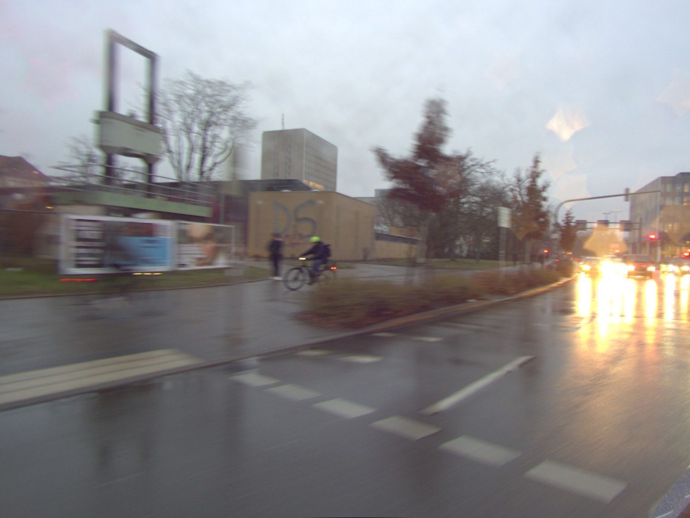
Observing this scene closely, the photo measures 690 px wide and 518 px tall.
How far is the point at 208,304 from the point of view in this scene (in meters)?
10.0

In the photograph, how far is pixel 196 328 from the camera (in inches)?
300

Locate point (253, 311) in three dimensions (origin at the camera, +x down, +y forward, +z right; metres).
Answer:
(1.10, 9.60, -2.03)

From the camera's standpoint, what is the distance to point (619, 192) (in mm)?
27149

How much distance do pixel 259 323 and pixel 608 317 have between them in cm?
837

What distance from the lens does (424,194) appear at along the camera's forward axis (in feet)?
36.7

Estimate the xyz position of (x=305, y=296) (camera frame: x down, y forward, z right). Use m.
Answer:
(0.81, 9.72, -0.88)

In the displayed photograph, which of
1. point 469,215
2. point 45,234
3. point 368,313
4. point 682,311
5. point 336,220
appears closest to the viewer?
point 368,313

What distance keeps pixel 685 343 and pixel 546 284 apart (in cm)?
1472

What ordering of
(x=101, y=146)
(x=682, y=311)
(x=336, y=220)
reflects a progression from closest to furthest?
(x=682, y=311) < (x=101, y=146) < (x=336, y=220)

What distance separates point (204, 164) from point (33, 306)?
125 feet

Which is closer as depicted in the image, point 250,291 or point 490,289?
point 250,291

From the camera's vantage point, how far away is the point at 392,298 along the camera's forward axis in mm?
9390

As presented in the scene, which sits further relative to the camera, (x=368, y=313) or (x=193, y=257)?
(x=193, y=257)

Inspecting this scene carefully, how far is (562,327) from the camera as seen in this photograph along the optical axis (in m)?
9.06

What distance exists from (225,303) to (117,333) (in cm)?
331

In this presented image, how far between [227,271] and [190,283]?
3819mm

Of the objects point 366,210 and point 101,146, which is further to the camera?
point 366,210

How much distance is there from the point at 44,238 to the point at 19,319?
8.80 m

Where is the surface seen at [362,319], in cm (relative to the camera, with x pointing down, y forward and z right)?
(119, 876, 37)

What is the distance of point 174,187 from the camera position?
55.1ft

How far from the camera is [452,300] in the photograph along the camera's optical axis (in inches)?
478

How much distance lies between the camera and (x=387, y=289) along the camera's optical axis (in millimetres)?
9517
